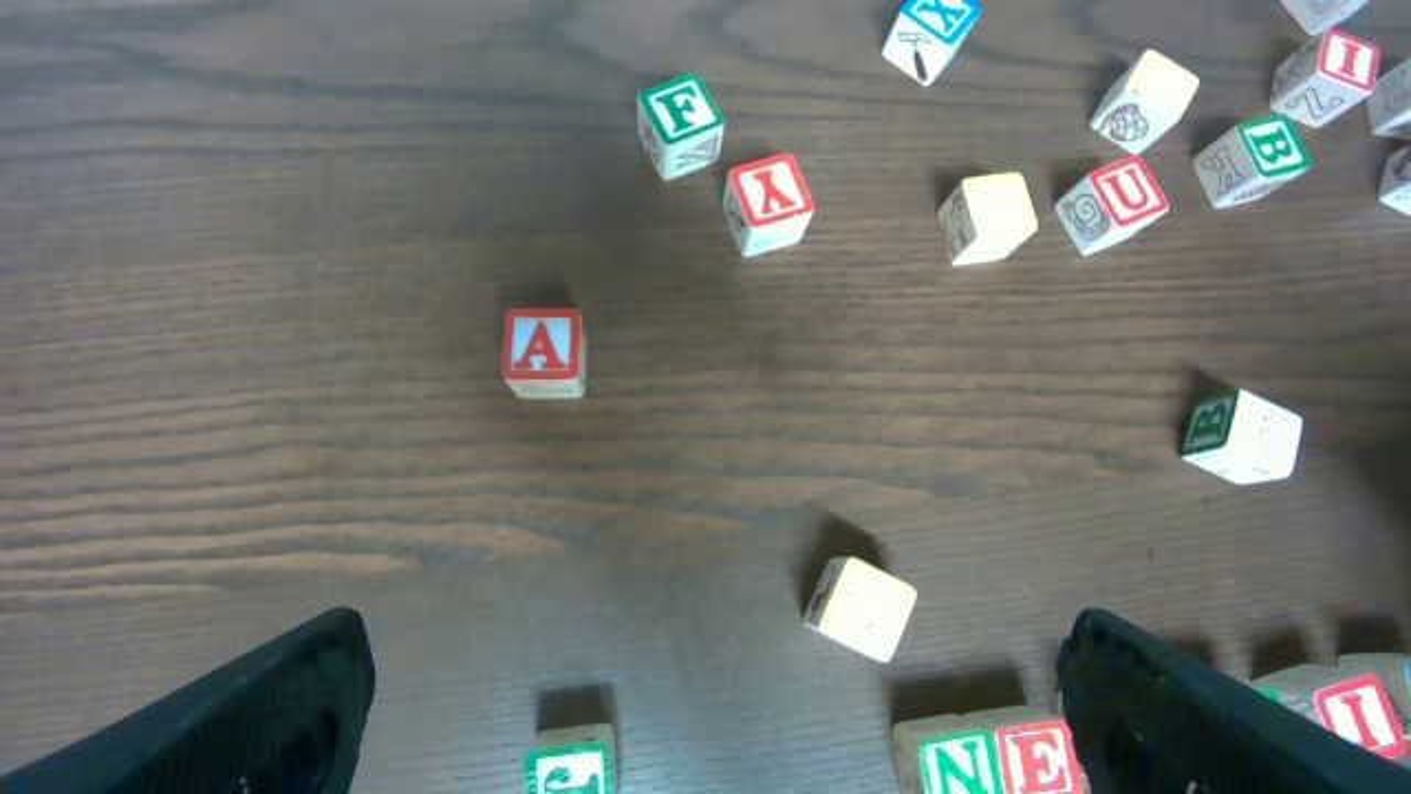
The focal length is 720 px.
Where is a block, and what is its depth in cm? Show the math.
Position in the image: (1149, 98)
Endpoints: (1115, 83), (1177, 123)
Apparent span = sqrt((1177 - 1115)^2 + (123 - 83)^2) = 74 px
Physical span ≈ 3.5 cm
Depth = focal length * physical span / apparent span = 720 * 3.5 / 74 = 34.1 cm
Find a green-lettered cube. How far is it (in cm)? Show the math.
Position in the image: (1242, 433)
Endpoints: (1225, 476), (1261, 401)
Apparent span = sqrt((1261 - 1225)^2 + (476 - 401)^2) = 83 px
Physical span ≈ 3.6 cm
Depth = focal length * physical span / apparent span = 720 * 3.6 / 83 = 31.2 cm
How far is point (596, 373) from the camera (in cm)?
31.7
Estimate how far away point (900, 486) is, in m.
0.316
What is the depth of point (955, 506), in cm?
31.6
